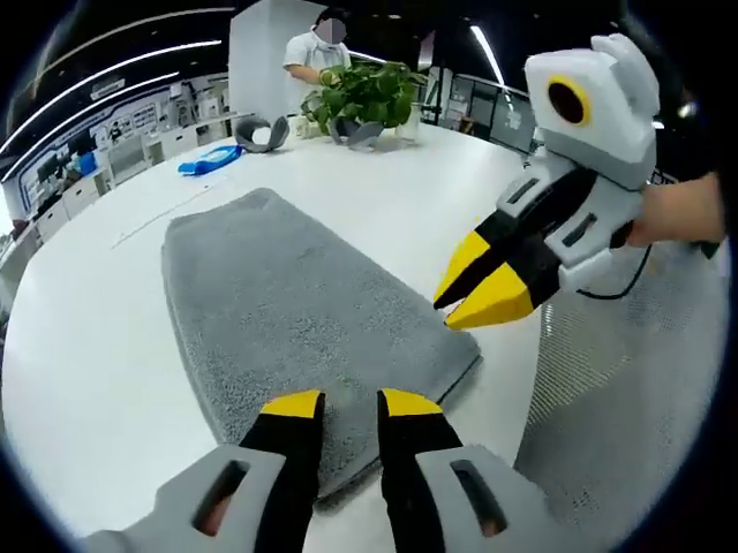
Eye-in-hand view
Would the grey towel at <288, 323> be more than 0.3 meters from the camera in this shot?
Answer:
No
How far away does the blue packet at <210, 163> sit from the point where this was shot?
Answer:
Estimated at 0.469 meters.
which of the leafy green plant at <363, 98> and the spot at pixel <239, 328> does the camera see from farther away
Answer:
The leafy green plant at <363, 98>, it's more distant.
